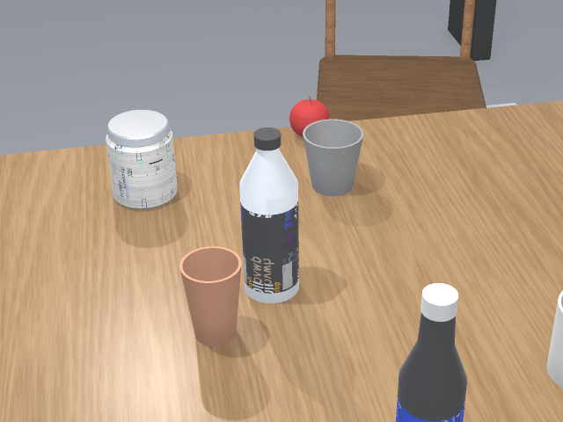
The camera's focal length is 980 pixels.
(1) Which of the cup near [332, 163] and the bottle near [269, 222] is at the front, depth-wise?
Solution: the bottle
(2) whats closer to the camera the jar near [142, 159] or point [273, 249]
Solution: point [273, 249]
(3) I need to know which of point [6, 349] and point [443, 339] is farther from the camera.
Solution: point [6, 349]
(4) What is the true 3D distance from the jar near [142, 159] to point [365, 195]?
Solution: 0.31 m
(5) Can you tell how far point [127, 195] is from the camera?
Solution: 1.33 m
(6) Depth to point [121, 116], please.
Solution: 1.34 m
